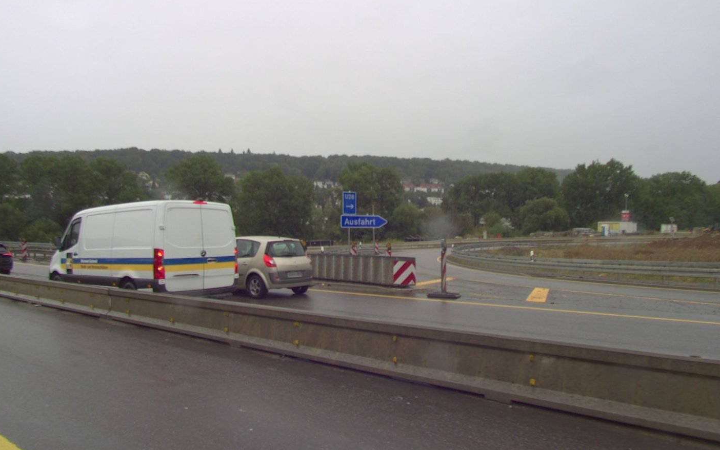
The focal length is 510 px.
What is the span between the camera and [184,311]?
8.12 m

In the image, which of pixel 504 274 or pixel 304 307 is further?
pixel 504 274

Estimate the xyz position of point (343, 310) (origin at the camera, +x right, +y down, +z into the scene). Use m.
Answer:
(-0.37, 1.80, 11.00)

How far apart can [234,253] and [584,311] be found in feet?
23.5

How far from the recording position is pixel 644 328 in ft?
28.0

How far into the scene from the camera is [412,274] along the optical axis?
596 inches

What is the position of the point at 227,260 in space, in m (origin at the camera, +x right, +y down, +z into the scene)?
(-2.57, 0.68, 9.83)

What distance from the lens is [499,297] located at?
1354cm

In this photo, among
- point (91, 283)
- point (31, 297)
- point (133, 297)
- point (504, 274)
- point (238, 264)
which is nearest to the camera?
point (133, 297)

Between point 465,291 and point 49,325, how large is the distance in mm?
11049

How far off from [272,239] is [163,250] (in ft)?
13.3

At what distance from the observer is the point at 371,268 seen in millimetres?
16049

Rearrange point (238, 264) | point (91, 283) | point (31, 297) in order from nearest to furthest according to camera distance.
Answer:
1. point (238, 264)
2. point (91, 283)
3. point (31, 297)

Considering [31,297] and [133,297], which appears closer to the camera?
[133,297]

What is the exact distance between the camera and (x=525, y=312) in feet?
34.6

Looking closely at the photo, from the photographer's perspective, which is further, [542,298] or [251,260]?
[542,298]

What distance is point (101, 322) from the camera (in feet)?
31.3

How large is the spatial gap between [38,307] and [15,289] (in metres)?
2.04

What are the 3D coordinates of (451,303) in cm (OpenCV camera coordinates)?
(214, 180, 1209)

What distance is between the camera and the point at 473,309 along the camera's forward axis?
438 inches

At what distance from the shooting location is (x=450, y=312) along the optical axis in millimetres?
10789

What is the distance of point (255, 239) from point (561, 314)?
629 cm

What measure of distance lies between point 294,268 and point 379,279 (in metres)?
3.92
